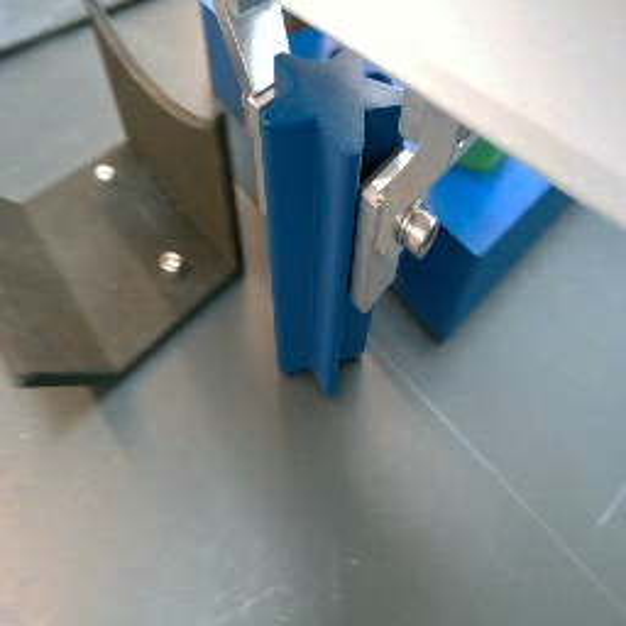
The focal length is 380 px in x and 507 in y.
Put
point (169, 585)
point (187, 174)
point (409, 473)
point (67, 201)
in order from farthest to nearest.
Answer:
point (67, 201) → point (187, 174) → point (409, 473) → point (169, 585)

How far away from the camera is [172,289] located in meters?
0.199

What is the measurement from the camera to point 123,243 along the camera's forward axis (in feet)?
0.695

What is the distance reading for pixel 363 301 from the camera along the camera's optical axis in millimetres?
130

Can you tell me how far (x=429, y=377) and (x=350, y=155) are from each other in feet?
0.372

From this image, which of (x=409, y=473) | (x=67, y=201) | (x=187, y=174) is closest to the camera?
(x=409, y=473)

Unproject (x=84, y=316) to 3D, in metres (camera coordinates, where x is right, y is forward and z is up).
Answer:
(-0.110, 0.188, -0.001)

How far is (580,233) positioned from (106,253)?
27.9 cm

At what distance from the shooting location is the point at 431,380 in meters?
0.184

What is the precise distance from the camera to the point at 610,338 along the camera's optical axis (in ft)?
0.646

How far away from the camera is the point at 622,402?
0.181m

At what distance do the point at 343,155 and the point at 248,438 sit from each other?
4.24 inches

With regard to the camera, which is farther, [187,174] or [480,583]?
[187,174]

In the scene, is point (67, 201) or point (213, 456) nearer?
point (213, 456)

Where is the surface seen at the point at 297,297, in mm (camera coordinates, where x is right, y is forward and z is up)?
(-3, 144, 4)

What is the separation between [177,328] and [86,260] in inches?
2.44

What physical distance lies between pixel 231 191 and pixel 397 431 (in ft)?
0.367

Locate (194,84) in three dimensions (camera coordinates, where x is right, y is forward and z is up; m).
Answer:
(-0.088, 0.298, 0.135)

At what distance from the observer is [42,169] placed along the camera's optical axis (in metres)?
0.249

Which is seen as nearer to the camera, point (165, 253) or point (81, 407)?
point (81, 407)

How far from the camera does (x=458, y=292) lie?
170mm

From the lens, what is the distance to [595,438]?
0.565 feet

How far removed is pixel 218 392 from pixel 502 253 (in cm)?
14.2
